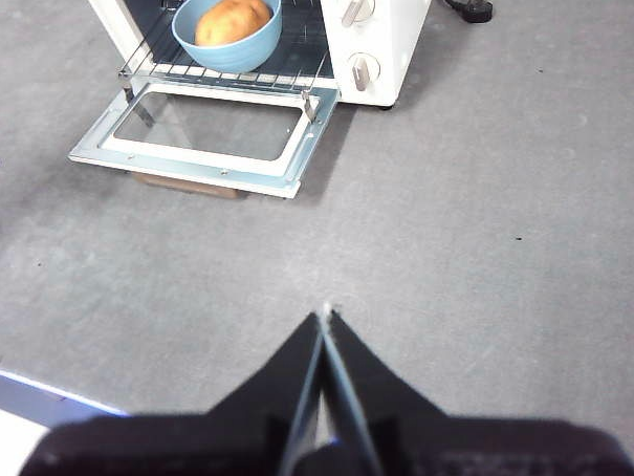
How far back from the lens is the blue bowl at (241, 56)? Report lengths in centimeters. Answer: I'd say 49.6 cm.
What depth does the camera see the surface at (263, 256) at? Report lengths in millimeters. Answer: Roughly 497 mm.
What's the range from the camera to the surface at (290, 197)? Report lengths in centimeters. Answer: 48.6 cm.
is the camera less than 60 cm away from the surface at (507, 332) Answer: Yes
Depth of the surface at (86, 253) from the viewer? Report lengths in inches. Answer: Somewhere near 21.2 in.
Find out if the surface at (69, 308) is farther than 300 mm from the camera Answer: Yes
